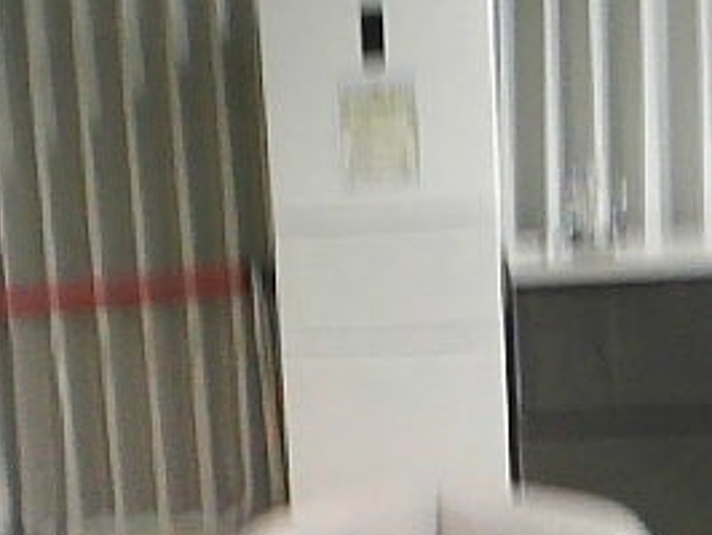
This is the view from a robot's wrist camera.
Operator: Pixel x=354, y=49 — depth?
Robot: around 131.4 in
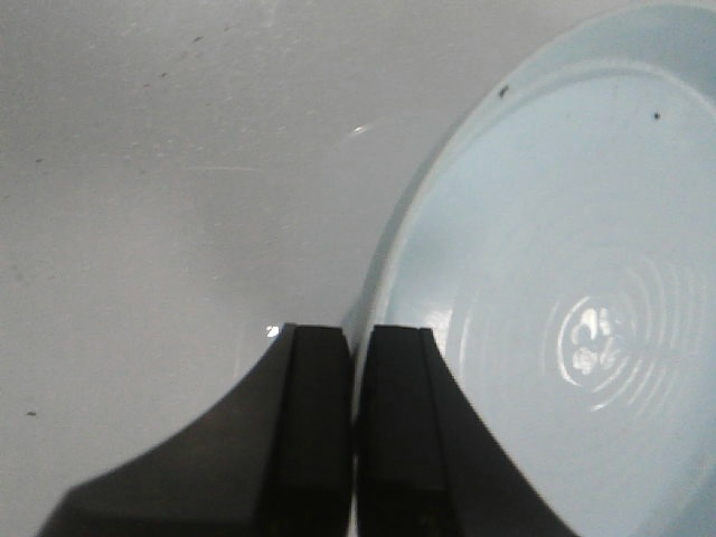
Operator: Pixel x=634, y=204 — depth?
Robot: around 6.3 in
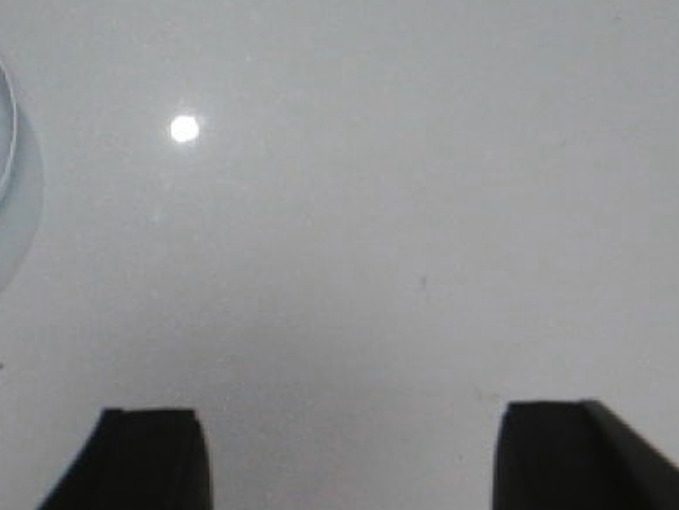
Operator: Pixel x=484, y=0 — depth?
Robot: around 18.7 in
